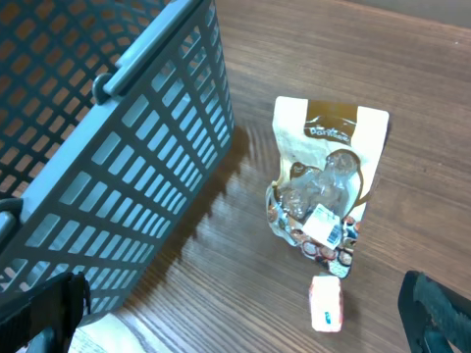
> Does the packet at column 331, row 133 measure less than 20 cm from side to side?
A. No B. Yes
B.
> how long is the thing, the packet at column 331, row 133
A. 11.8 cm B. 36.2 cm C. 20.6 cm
C.
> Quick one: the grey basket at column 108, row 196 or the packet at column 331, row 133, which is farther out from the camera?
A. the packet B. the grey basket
A.
